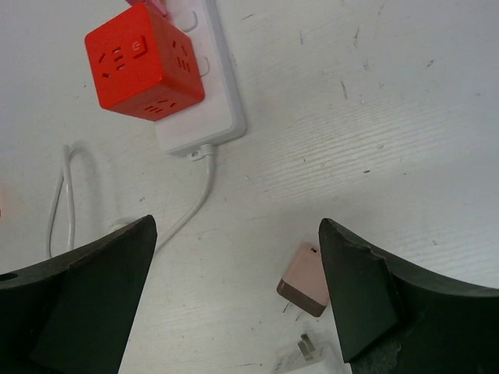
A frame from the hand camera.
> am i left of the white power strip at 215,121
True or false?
False.
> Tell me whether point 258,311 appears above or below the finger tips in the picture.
Below.
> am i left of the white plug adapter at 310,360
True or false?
True.
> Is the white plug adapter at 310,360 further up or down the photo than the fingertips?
Down.
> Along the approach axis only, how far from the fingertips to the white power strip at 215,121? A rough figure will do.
Approx. 126 mm.
